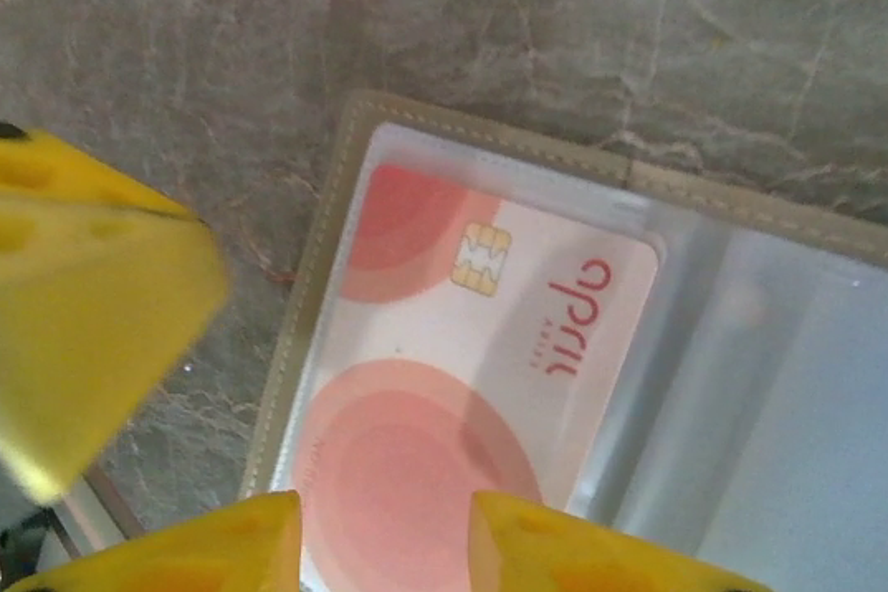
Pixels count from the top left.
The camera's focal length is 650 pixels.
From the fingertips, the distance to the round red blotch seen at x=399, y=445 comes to 34 mm.
